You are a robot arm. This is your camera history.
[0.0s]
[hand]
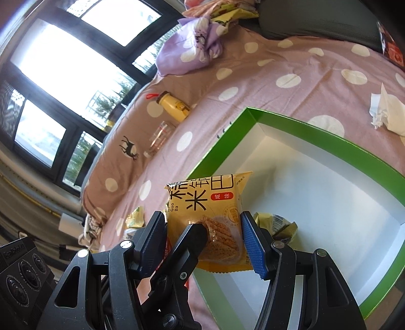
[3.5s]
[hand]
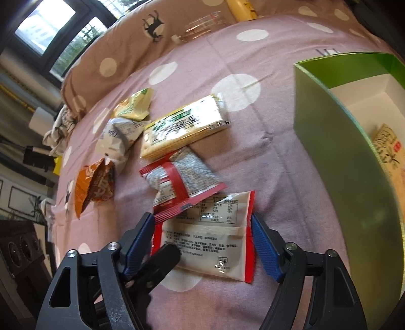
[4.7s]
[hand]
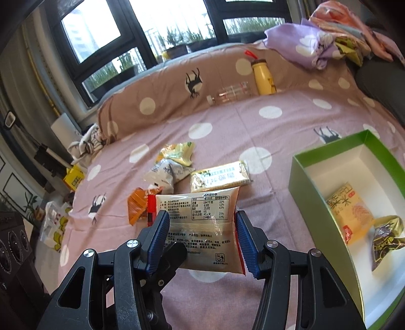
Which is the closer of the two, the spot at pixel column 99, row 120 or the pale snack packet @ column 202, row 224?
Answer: pale snack packet @ column 202, row 224
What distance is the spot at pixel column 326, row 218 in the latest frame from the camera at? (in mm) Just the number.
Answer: 122
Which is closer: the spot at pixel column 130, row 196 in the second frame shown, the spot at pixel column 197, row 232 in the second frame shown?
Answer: spot at pixel column 197, row 232 in the second frame shown
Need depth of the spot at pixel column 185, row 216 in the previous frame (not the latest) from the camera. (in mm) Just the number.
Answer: 129
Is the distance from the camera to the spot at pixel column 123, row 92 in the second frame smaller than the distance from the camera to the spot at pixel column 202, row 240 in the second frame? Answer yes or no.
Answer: no
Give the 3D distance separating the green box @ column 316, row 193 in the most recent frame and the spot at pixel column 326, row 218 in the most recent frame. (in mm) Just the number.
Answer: 31
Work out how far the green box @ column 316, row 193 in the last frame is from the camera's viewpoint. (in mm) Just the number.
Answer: 138
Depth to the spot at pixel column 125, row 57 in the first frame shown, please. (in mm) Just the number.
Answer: 859
